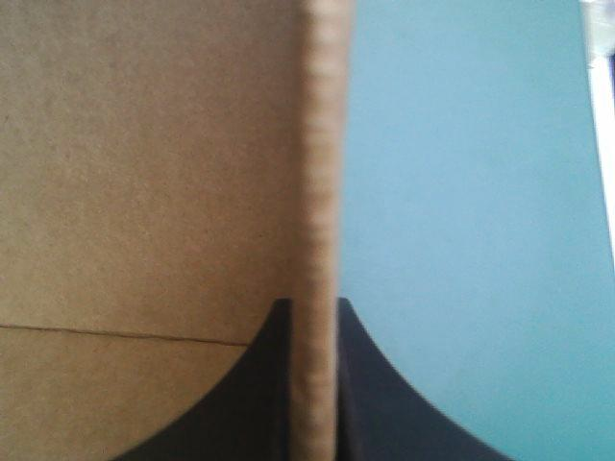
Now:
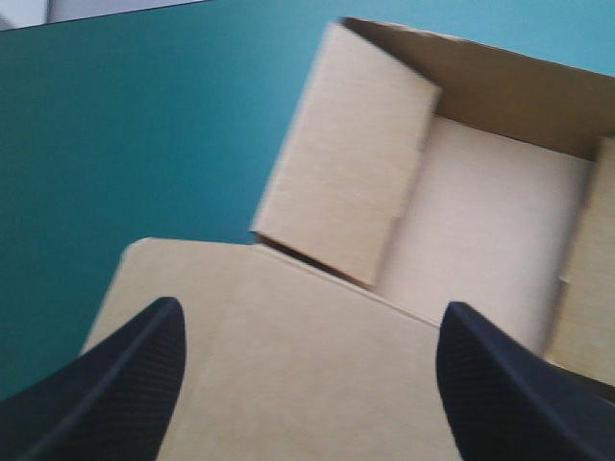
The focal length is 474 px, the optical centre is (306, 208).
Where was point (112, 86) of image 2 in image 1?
out of view
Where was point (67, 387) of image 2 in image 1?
on the gripper
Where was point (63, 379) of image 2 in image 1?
on the gripper
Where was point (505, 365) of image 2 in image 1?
on the gripper
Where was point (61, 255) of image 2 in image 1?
out of view
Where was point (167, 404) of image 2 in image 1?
on the gripper
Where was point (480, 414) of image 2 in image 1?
on the gripper
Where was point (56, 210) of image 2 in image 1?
out of view
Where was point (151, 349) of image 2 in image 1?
on the gripper
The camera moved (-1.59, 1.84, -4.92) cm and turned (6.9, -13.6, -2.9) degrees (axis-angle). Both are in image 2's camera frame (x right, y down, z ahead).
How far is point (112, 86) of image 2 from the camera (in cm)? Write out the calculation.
Same point in image 1: out of view, so can't triangulate
Depth by eye ≈ 54.0 cm
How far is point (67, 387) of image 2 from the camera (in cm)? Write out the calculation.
Same point in image 1: it moves with the camera, so can't triangulate
Depth by eye ≈ 7.8 cm
